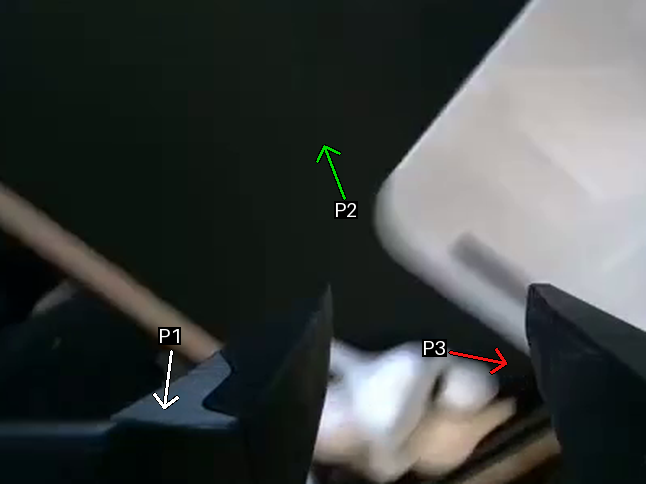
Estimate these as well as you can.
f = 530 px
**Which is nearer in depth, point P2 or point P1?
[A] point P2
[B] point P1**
B

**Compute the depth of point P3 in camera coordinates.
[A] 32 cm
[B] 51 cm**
A

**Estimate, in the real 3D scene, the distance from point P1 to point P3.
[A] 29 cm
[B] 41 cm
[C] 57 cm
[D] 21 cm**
A

